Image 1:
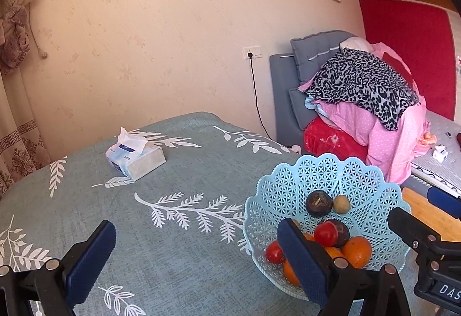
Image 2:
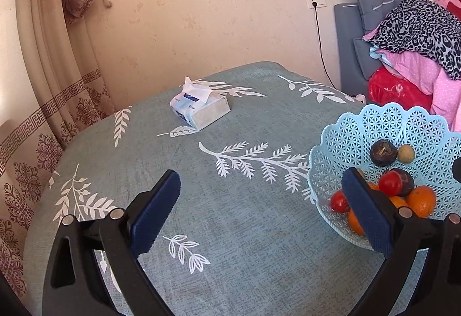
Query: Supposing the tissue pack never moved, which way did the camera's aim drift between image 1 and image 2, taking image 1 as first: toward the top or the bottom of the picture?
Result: the bottom
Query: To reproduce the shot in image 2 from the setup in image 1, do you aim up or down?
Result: down
